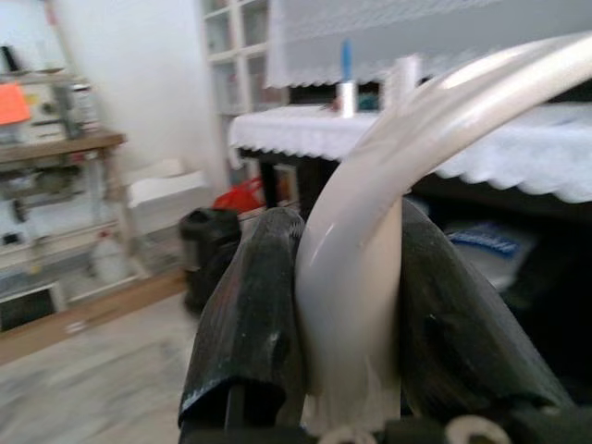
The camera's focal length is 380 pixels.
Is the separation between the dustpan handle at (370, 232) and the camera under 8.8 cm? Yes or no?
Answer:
Yes
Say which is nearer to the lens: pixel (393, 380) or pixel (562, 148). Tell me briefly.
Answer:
It's pixel (393, 380).
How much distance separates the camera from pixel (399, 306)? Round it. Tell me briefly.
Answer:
About 7 cm from the camera.
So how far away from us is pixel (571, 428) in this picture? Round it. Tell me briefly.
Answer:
Depth: 7 cm.
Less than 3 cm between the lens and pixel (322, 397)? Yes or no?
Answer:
No
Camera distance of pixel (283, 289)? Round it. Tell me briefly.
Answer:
Estimated at 6 cm.
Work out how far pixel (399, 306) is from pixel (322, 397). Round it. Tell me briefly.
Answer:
Straight line: 2 cm.
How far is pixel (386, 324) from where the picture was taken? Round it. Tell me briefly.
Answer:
About 7 cm.
